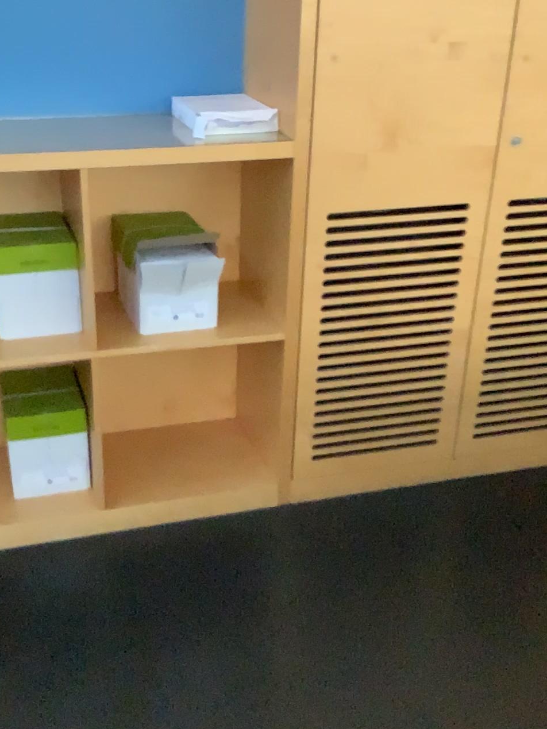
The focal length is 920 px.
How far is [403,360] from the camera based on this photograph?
2.72 metres

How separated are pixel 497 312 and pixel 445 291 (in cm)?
20

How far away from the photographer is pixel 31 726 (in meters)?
1.93

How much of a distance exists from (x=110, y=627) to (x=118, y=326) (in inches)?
33.4

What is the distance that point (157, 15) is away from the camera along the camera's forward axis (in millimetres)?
2511

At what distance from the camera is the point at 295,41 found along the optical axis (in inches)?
88.3

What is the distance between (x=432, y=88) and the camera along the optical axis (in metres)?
2.39

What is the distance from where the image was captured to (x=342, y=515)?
2.72 metres

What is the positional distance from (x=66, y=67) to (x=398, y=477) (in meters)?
1.53

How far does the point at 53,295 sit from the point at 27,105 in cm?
53

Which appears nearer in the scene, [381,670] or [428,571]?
[381,670]

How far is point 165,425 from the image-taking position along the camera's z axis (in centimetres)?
300

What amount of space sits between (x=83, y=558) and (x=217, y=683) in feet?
1.92

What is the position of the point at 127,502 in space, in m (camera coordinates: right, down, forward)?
(-0.42, 0.40, 2.64)

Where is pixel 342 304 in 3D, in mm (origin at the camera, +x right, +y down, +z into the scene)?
(191, -167, 2584)

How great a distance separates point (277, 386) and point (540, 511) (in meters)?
0.87

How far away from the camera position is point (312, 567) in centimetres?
249

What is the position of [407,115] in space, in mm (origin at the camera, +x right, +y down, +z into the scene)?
(341, -639, 2396)

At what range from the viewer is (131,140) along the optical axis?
2482 millimetres
